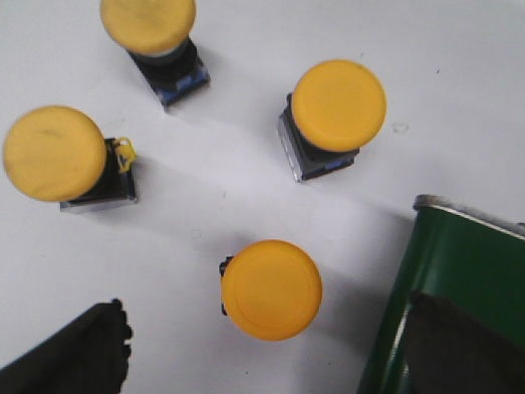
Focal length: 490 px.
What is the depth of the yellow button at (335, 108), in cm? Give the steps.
Real size ≈ 3.8 cm
Opposite edges: (306, 138), (372, 72)
Size in pixels = √((372 - 306)² + (138 - 72)²) = 93 px
Distance from the camera = focal length · real size / size in pixels = 490 · 3.8 / 93 = 20.0 cm
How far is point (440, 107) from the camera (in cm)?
27.8
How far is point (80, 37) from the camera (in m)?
0.270
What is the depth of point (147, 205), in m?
0.262
